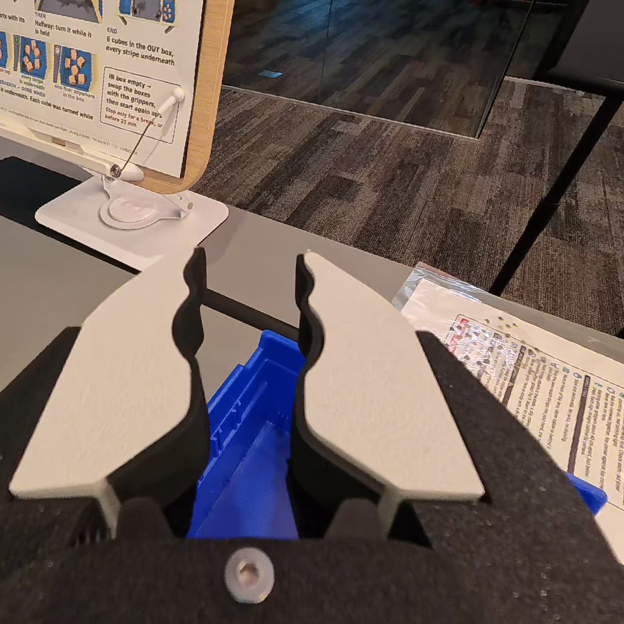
Question: What's the spatial distance between pixel x=192, y=218 and pixel x=197, y=20?
Options: 104.8 cm | 53.0 cm | 207.2 cm | 26.8 cm
Answer: 26.8 cm

Question: Let me check the distance from pixel x=399, y=130 to pixel x=559, y=127.
Options: 101.6 cm | 70.0 cm | 147.4 cm | 48.3 cm
Answer: 101.6 cm

Question: What's the distance to pixel x=363, y=132 from the camera position?
Options: 404.3 cm | 247.2 cm | 661.3 cm
Answer: 247.2 cm

Question: Which is the closer of the two, pixel x=518, y=344 or pixel x=147, y=368?
Options: pixel x=518, y=344 | pixel x=147, y=368
Answer: pixel x=147, y=368

Question: How far away does pixel x=399, y=130 sit from the point where this was shot?
Options: 499.9 cm | 255.2 cm | 979.3 cm
Answer: 255.2 cm

Question: What's the camera's distance to pixel x=559, y=127?
Options: 276.6 cm | 161.4 cm
Answer: 276.6 cm

